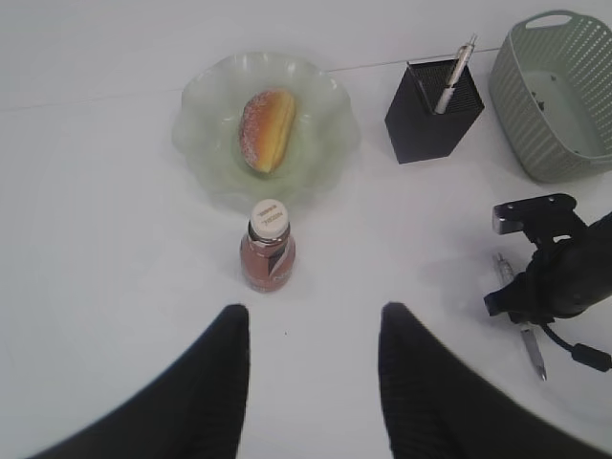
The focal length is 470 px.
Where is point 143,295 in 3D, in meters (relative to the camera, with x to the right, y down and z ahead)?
(-0.179, 0.090, 0.519)

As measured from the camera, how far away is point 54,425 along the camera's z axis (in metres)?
0.464

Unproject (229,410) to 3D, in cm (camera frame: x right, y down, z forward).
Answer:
(-1.6, 4.0, 9.6)

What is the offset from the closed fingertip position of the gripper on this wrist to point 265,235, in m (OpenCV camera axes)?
(-0.037, -0.013, 0.274)

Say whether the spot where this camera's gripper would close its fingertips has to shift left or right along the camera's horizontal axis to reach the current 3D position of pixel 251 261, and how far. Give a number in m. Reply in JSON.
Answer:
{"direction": "left", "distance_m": 0.057}

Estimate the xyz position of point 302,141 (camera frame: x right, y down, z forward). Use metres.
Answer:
(-0.006, -0.095, 0.609)

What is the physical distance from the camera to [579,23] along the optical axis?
0.630 meters

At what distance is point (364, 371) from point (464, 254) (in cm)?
18.6

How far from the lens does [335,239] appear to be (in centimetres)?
56.5

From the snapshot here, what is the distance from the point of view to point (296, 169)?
59.3 centimetres

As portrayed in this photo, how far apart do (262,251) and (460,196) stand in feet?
0.991

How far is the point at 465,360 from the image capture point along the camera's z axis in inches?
20.50

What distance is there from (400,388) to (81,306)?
49.1 cm

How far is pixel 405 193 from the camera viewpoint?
59.7 centimetres

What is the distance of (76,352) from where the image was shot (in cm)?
49.1

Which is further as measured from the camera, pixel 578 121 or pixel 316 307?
pixel 578 121

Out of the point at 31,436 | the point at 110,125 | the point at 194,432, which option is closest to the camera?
the point at 194,432

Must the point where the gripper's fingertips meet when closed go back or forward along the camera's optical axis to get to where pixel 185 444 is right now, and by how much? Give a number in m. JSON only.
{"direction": "back", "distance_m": 0.056}

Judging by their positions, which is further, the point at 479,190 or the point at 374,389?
the point at 479,190

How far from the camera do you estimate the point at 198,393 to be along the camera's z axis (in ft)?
0.257

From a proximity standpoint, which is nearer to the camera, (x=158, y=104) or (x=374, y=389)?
(x=374, y=389)

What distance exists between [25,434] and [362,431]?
331 millimetres

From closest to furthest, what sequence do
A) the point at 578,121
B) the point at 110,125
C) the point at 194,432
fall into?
the point at 194,432
the point at 110,125
the point at 578,121

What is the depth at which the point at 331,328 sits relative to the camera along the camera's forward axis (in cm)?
52.2

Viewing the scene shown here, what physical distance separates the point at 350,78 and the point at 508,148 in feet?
0.770

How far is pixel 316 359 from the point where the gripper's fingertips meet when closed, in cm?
40.7

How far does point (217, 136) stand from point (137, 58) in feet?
0.557
